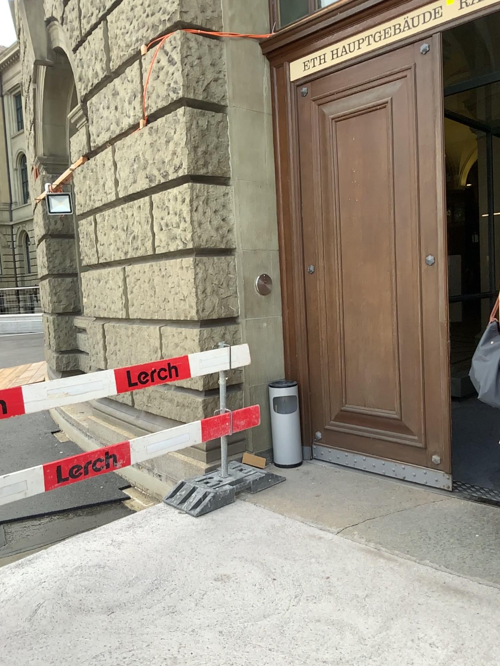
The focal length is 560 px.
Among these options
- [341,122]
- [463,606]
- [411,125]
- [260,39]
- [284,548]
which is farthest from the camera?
[260,39]

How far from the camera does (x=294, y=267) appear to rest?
166 inches

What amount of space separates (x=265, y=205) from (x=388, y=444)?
6.45ft

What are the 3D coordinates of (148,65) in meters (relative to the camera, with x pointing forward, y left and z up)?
(4.13, 0.76, 1.98)

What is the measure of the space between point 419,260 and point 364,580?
1.93 metres

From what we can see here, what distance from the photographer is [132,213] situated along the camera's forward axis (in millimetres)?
4617

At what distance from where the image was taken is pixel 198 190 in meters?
3.93

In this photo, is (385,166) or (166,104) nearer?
(385,166)

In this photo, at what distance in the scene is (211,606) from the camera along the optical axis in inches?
98.0

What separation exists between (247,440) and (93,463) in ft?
4.52

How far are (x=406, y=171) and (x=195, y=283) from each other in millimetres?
1593

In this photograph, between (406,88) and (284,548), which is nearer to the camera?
(284,548)

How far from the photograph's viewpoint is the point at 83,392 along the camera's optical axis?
3.10 m

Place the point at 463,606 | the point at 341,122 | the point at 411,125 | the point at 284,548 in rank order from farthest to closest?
the point at 341,122 → the point at 411,125 → the point at 284,548 → the point at 463,606

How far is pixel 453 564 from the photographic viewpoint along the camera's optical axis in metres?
2.65

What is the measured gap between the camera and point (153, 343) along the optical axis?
14.8 ft

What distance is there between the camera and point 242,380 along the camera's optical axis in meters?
4.23

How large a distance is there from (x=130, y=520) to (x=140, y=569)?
1.91 ft

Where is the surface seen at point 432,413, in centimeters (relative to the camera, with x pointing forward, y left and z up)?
(349, -114, -52)

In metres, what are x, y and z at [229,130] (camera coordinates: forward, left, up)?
(4.07, 0.16, 1.47)

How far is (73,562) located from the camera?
9.78 feet

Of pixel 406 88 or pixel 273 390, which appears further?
pixel 273 390

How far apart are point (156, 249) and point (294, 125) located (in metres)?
1.39
